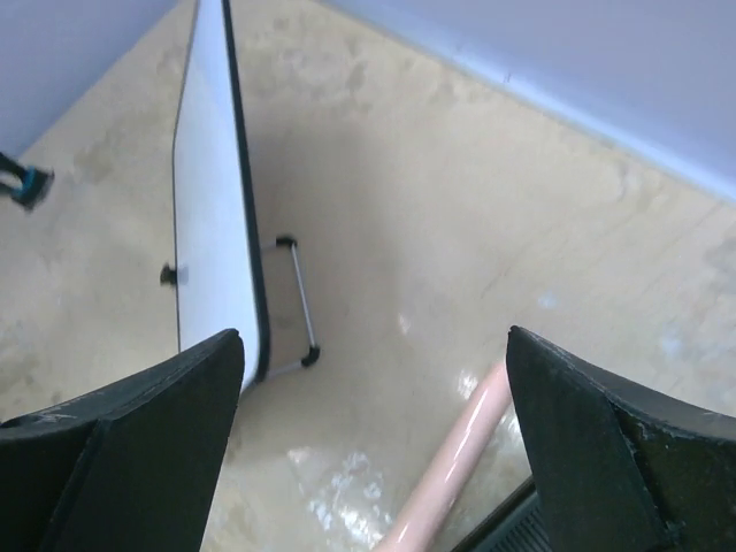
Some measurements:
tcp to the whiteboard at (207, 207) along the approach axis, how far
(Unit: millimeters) approximately 196 mm
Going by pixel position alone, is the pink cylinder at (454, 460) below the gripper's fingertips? yes
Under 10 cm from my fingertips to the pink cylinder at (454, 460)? no
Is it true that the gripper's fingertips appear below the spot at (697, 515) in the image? no
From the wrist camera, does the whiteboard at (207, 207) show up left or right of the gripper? left
